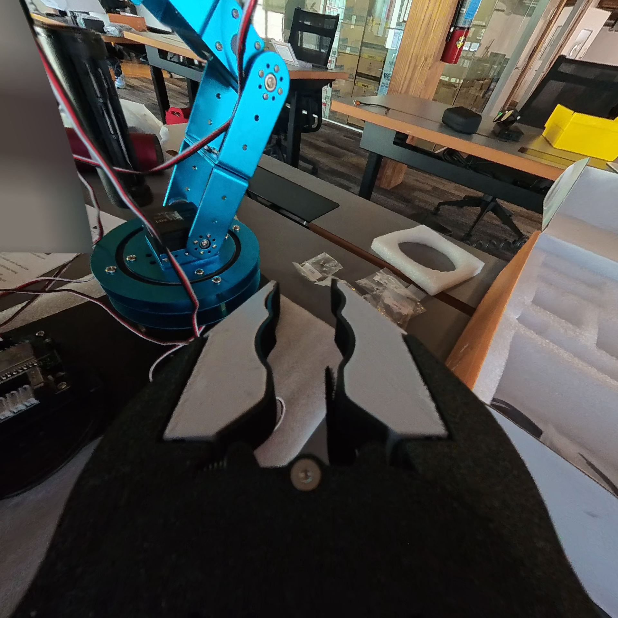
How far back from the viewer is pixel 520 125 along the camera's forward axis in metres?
1.219

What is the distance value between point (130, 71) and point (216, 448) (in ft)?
19.460

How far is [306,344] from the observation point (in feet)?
0.835

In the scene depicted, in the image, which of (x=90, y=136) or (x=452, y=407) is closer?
(x=452, y=407)

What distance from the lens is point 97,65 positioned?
0.918 ft

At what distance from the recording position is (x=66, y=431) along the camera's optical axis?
0.171 meters

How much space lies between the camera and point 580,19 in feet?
14.462

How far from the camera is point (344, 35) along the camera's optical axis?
3.283 m

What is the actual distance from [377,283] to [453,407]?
280mm

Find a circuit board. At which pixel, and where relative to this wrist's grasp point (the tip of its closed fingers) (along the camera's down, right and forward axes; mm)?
[26, 374], offset (57, -180, 14)

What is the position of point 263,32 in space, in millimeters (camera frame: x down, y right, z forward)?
(-4099, -676, 3851)

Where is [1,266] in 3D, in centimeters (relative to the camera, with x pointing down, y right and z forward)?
(-4.4, -32.6, 27.4)

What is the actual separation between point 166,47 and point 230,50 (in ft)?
6.515

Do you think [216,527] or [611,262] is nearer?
[216,527]

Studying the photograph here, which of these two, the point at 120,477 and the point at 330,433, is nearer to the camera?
the point at 120,477

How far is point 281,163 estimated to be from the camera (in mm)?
577

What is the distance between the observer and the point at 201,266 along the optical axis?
0.196 m

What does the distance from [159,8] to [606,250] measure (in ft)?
1.779
